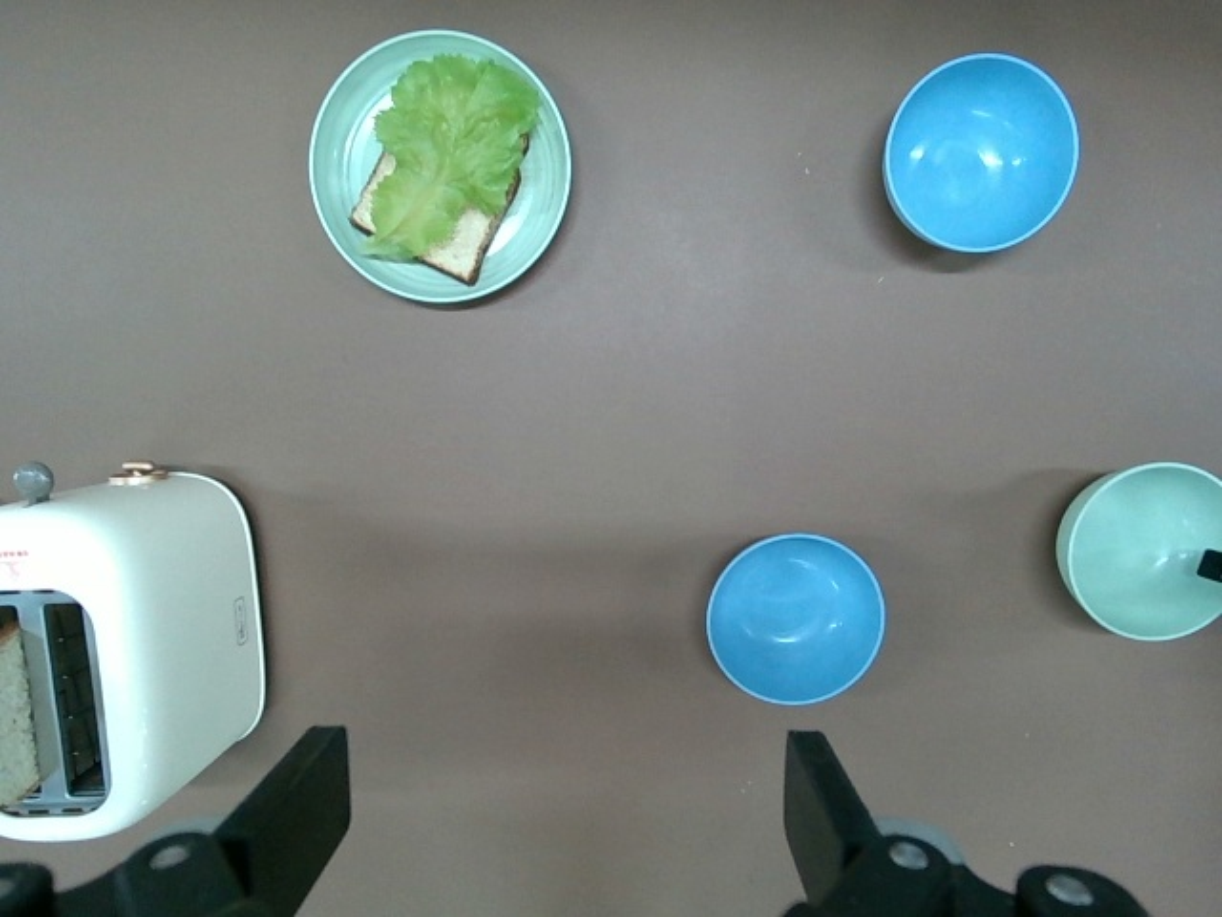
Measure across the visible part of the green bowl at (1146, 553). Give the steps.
True span ≈ 13.4 cm
Edges: (1137, 467), (1137, 639)
Apparent span = 639 − 467 = 172 px
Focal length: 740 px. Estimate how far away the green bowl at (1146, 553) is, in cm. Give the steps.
Distance = focal length × true span / apparent span = 740 × 13.4 / 172 = 57.7 cm
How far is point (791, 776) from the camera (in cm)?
14.4
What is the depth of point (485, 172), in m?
0.56
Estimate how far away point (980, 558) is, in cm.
60.3
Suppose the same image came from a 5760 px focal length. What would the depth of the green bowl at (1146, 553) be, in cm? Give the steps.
Distance = focal length × true span / apparent span = 5760 × 13.4 / 172 = 448.7 cm
